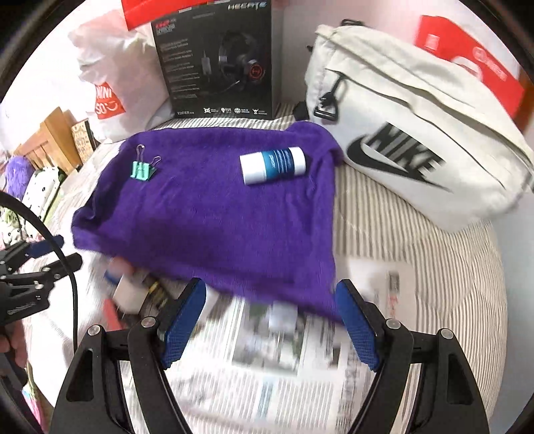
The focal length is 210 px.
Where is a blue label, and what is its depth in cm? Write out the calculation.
Position in the image: (279, 162)
Edge pixels: (265, 166), (294, 161)
Size in pixels = √((294 - 265)² + (166 - 161)²) = 29 px
Physical size ≈ 3.4 cm
Depth = focal length · physical size / size in pixels = 210 · 3.4 / 29 = 24.6 cm
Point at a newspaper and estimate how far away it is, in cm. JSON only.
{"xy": [275, 368], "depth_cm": 15.3}
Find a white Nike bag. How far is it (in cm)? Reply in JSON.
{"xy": [410, 119], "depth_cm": 16.8}
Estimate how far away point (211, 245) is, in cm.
21.2
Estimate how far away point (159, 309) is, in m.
0.173
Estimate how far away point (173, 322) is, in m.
0.069
